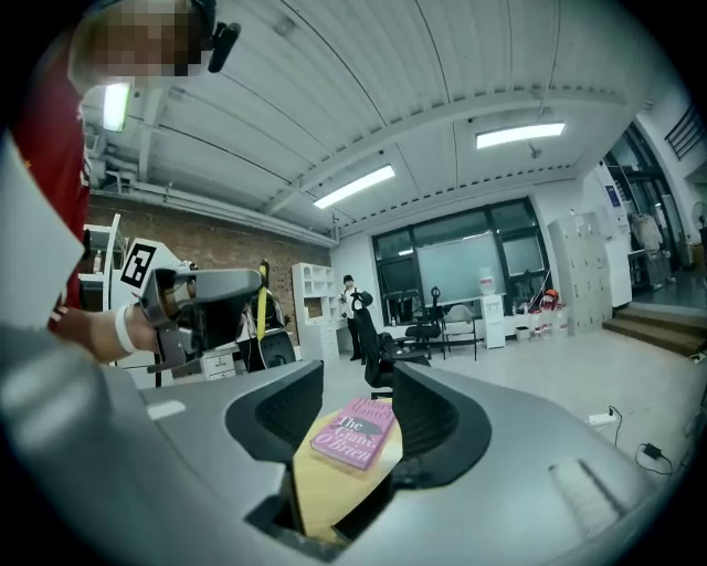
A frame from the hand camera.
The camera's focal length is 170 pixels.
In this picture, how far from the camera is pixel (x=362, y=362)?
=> Approximately 258.7 cm.
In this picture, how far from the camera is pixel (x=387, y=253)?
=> Approximately 381.0 cm.
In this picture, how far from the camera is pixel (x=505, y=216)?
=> Approximately 249.1 cm.
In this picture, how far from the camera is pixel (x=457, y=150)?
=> Approximately 170.4 cm.
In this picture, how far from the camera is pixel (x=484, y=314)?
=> Approximately 222.1 cm.
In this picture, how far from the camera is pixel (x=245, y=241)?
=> Approximately 240.4 cm.
